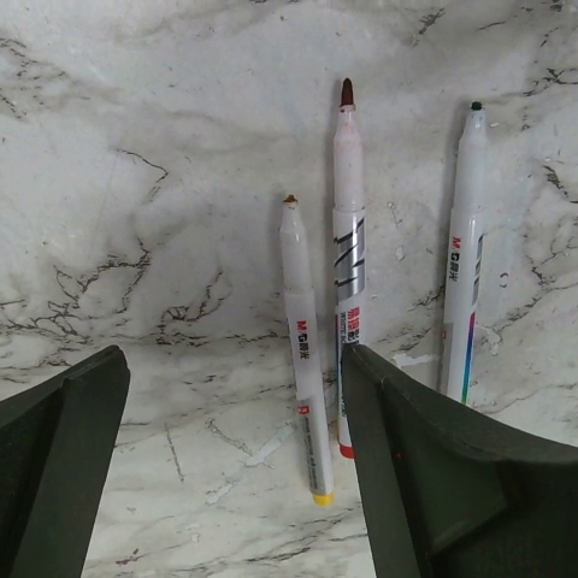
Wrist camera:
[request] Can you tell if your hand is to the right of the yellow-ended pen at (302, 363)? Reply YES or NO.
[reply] NO
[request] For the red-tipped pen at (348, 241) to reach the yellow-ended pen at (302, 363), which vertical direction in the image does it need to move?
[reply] down
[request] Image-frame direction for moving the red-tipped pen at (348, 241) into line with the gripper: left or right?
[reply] left
